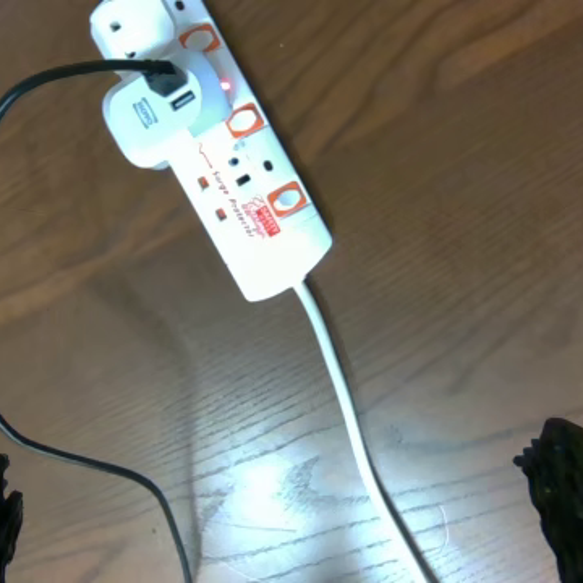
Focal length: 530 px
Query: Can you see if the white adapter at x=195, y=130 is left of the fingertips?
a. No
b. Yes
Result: b
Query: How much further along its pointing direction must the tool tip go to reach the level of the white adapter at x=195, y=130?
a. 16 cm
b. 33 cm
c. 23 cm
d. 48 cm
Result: c
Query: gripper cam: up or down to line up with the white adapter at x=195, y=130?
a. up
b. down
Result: a
